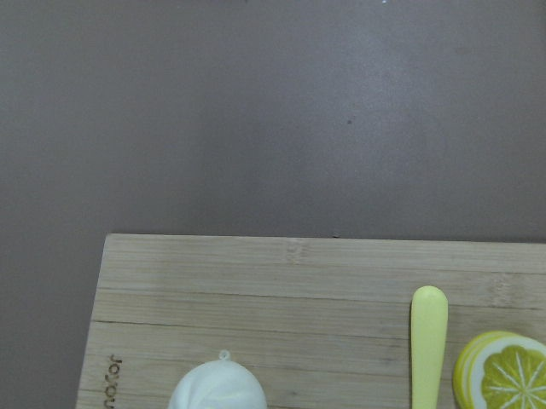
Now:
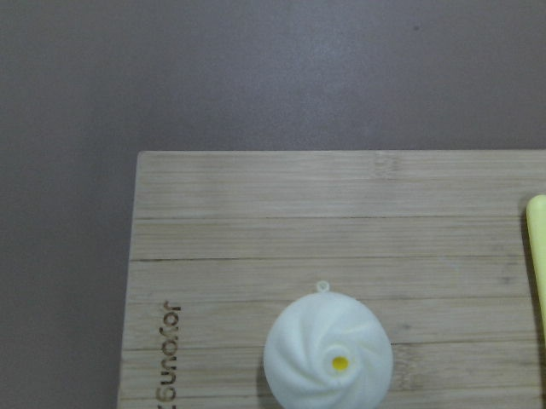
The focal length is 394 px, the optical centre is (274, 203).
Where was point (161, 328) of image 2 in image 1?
[106, 375]
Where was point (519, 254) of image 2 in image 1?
[403, 338]
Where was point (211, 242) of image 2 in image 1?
[149, 310]
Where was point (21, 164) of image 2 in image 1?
[31, 239]
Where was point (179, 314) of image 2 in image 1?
[120, 366]
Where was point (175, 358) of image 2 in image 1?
[113, 400]
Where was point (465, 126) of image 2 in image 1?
[381, 214]
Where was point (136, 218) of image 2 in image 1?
[98, 287]
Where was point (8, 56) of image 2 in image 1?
[29, 153]
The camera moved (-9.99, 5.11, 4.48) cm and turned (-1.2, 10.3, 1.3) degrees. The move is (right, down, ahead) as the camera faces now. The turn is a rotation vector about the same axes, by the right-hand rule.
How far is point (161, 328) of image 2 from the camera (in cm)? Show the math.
Match in image 1: (106, 375)
Lens distortion: small
Without the rotation = (106, 375) rotated by (1.2, -10.3, -1.3) degrees = (21, 387)
Disparity in x = 21 - 161 = -140 px
Pixels from centre = 21 - 274 = -253 px
Depth = (focal length * move right - pixels from centre * move ahead) / disparity = (394 * (-9.99) - (-253) * 4.48) / (-140) = (-3936.06 - (-1133.44)) / (-140) = -2802.62 / (-140) = 20.0 cm
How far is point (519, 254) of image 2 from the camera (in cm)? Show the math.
Match in image 1: (403, 338)
Lens distortion: small
Without the rotation = (403, 338) rotated by (1.2, -10.3, -1.3) degrees = (330, 321)
Disparity in x = 330 - 519 = -189 px
Pixels from centre = 330 - 274 = 56 px
Depth = (focal length * move right - pixels from centre * move ahead) / disparity = (394 * (-9.99) - 56 * 4.48) / (-189) = (-3936.06 - 250.88) / (-189) = -4186.94 / (-189) = 22.2 cm
